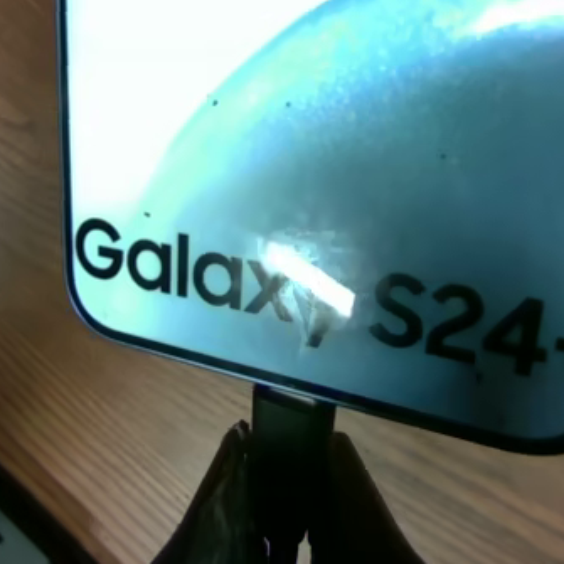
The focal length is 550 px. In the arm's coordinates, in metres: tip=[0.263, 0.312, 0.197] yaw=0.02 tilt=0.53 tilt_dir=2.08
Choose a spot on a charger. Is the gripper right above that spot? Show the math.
Charger: at (292, 421)
Where the gripper would land: (408, 337)
Error right in the picture ≈ 0.002 m
Error up in the picture ≈ 0.011 m (measured in the arm's xy plane; from this camera angle, the point appears below the landing spot)
Picture right, in the arm's axes = (cos(yaw), sin(yaw)) = (cos(0.02), sin(0.02)) = (1.000, 0.020)
Picture up, in the arm's axes = (-sin(yaw), cos(yaw)) = (-0.020, 1.000)
Move = error right × picture right + error up × picture up = 0.002 × (1.000, 0.020) + 0.011 × (-0.020, 1.000) = (0.002, 0.011) m
New position = tip + move = (0.263, 0.312) + (0.002, 0.011) = (0.265, 0.323) m
Length of the move = √(0.002² + 0.011²) = 0.011 m
Lined up (within 0.02 m)? 0.011 < 0.02, so yes
